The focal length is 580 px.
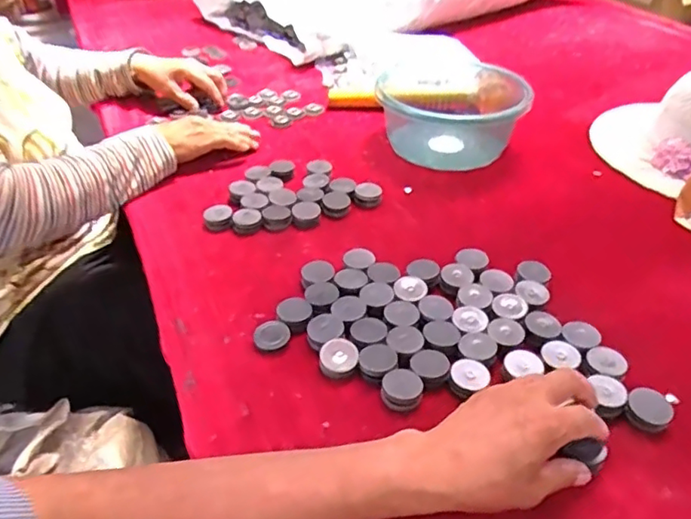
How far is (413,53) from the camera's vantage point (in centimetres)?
104.9

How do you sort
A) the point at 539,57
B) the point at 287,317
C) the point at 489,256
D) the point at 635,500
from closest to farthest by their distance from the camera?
the point at 635,500 → the point at 287,317 → the point at 489,256 → the point at 539,57

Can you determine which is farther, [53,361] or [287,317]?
[53,361]

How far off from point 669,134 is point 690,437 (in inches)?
18.41

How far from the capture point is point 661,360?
520mm

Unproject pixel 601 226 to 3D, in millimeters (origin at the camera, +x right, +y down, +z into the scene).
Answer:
(300, -38, 678)

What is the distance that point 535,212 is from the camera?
71.2 centimetres

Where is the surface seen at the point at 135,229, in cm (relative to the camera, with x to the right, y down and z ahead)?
(-24.6, -3.5, 67.8)

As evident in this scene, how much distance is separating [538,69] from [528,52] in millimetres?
90

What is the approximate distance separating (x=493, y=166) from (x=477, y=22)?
60.1 centimetres

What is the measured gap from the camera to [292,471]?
37.0 cm

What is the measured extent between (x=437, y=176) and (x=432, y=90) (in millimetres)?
199

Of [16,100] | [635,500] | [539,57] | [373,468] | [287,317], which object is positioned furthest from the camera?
[539,57]

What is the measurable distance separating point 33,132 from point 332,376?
47.7 cm

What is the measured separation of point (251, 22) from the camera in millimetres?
1215

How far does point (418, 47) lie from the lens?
3.482 ft

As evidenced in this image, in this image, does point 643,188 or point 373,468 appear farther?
point 643,188

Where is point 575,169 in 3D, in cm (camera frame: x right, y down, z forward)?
(32.0, -12.6, 80.7)

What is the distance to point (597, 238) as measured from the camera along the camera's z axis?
65.8 cm

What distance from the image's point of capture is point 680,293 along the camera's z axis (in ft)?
1.93

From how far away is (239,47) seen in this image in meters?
1.18

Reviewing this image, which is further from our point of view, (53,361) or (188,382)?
(53,361)

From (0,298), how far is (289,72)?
62.2 centimetres
